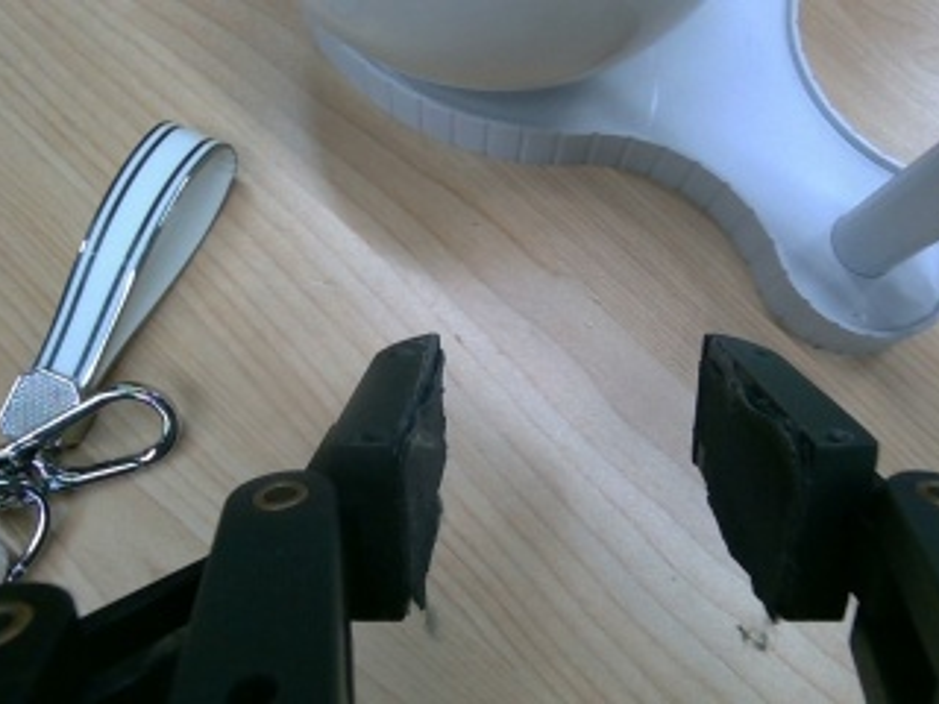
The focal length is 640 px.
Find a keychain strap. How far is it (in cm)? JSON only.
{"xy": [162, 203], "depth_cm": 15.7}
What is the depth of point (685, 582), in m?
0.166
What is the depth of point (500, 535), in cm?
16.4
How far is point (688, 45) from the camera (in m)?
0.193
